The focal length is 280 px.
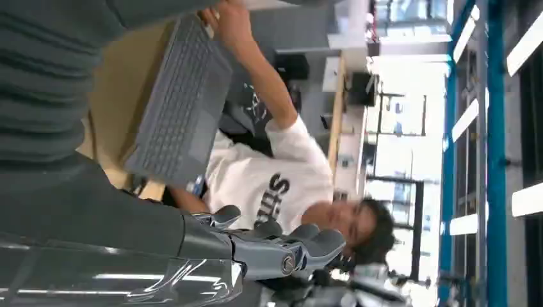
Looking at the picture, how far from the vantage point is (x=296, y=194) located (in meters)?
0.98
